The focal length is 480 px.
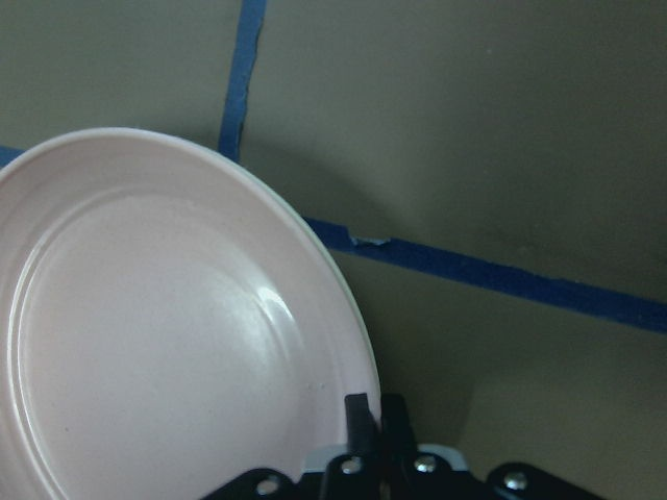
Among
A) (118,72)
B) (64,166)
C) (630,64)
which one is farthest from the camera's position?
(118,72)

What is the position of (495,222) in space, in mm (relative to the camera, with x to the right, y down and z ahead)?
(55, -10, 168)

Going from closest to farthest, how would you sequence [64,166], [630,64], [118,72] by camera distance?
1. [630,64]
2. [64,166]
3. [118,72]

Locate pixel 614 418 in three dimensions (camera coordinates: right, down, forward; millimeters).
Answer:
(95, 57, 165)

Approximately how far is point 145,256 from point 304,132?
78mm

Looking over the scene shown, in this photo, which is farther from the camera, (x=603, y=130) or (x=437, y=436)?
(x=437, y=436)

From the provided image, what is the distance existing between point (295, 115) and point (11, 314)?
0.152 meters

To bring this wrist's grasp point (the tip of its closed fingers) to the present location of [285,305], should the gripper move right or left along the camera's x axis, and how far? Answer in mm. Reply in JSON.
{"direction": "left", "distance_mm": 30}

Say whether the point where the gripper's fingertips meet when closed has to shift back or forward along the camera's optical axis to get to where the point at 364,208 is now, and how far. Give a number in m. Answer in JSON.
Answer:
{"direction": "forward", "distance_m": 0.020}

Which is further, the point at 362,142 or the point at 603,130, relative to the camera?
the point at 362,142

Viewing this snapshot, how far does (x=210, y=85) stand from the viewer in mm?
192

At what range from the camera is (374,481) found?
10.8 centimetres

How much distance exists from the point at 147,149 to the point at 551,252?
0.141 metres

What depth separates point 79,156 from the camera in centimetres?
17.3

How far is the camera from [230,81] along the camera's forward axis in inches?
7.45

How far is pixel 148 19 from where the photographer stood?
0.644 ft

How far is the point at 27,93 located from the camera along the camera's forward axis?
218 mm

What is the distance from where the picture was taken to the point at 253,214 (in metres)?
0.160

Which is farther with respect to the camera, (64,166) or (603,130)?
(64,166)

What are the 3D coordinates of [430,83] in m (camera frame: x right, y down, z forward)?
(0.033, -0.059, 0.169)

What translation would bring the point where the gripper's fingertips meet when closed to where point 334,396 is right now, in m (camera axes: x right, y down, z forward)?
(-0.013, -0.009, 0.002)

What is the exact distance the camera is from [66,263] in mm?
201

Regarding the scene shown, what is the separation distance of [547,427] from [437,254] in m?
0.072

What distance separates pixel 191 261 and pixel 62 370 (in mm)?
84

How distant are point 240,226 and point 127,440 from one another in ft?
0.348

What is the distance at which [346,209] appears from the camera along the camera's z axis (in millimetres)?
182

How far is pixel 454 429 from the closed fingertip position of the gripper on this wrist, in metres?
0.039
